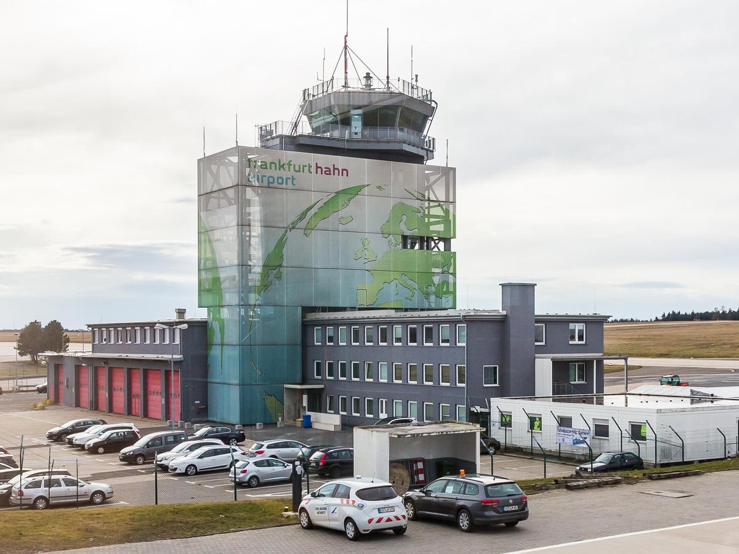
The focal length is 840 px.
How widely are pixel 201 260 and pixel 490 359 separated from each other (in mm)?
29691

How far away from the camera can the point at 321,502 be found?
25.6 metres

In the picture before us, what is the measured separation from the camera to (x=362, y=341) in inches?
2611

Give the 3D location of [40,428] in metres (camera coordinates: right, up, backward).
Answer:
(-27.34, -12.56, -69.75)

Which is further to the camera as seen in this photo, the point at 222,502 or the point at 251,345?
the point at 251,345

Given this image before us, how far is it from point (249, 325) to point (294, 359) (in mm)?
5007

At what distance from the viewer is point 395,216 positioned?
78312 millimetres

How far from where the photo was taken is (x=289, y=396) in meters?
70.4

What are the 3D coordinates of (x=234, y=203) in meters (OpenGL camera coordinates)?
(-11.24, 6.15, -70.12)

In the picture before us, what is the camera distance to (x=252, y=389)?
69.1 metres

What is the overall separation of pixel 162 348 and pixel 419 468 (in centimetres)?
4584

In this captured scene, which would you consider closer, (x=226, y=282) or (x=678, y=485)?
(x=678, y=485)

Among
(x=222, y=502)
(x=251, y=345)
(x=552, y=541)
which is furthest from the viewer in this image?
(x=251, y=345)

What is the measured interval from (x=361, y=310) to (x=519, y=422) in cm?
2788

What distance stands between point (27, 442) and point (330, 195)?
31769 mm

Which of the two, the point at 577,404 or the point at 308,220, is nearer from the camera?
the point at 577,404

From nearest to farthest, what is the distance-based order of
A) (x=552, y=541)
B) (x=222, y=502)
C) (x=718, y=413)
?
(x=552, y=541), (x=222, y=502), (x=718, y=413)

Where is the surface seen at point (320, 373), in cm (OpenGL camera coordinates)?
(-411, -810, -7056)

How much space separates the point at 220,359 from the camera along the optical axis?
7081cm

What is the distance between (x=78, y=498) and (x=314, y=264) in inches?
1614

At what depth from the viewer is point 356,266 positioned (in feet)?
250

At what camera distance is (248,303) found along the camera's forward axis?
69.6 meters

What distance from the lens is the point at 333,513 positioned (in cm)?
2502
